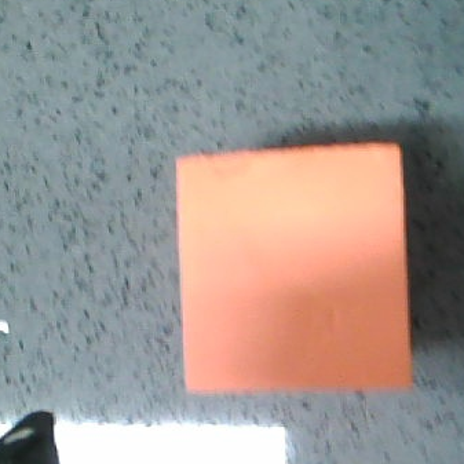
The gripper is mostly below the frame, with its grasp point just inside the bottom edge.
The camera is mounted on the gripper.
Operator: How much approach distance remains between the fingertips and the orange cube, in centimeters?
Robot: Something like 6.5 centimeters.
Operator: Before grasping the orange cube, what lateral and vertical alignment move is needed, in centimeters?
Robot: 0.1 centimeters right and 0.3 centimeters up, then it's aligned.
